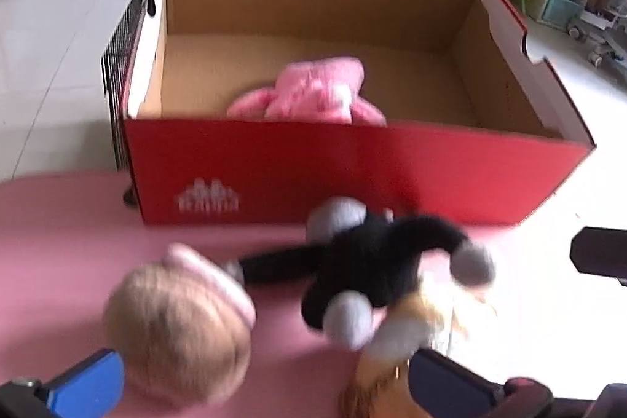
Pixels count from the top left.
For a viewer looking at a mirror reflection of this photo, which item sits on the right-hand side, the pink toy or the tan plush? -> The tan plush.
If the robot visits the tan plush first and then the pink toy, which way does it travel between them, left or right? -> Right.
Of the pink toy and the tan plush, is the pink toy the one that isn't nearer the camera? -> Yes.
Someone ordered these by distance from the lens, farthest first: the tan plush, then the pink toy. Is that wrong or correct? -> Wrong.
